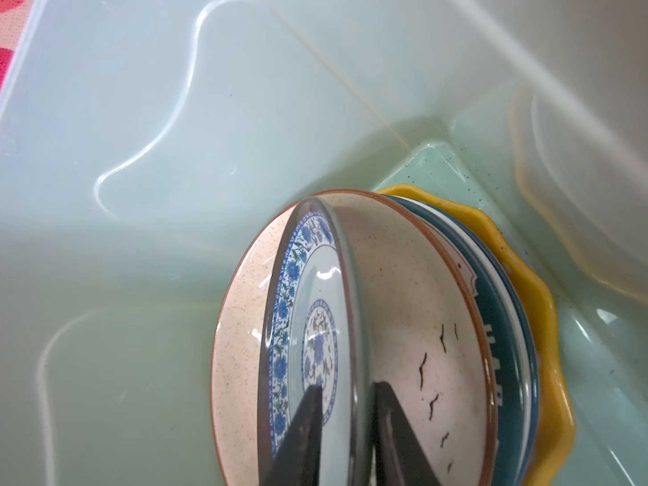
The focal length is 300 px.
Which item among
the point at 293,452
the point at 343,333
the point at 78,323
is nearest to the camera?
the point at 293,452

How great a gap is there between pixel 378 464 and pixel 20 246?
20.5 cm

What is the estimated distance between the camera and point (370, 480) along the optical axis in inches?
3.27

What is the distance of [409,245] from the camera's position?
0.455ft

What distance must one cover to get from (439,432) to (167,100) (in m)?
0.185

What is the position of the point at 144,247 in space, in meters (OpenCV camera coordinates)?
(-0.115, 0.002, 0.204)

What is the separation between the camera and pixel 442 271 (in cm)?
12.6

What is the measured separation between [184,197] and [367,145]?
11.5 centimetres

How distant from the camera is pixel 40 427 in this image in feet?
0.505

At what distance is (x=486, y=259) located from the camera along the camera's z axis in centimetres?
13.7

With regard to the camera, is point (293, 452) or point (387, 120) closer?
point (293, 452)

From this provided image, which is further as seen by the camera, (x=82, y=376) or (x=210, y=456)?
(x=210, y=456)

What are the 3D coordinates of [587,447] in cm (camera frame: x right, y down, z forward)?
(12.0, 8.7, 13.1)

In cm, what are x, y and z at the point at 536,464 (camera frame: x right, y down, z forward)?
(9.1, 8.8, 12.4)

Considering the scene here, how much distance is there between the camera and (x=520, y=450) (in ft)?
0.376

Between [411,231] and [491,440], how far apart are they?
0.080 m

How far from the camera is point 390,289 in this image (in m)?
0.153

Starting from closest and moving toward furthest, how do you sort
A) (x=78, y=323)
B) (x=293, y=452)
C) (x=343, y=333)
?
1. (x=293, y=452)
2. (x=343, y=333)
3. (x=78, y=323)

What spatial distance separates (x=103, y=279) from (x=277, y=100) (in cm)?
14.8

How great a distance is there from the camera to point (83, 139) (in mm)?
148

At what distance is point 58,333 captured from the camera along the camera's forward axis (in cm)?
17.3

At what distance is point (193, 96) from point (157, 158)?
0.132 ft

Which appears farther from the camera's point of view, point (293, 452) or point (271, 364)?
point (271, 364)
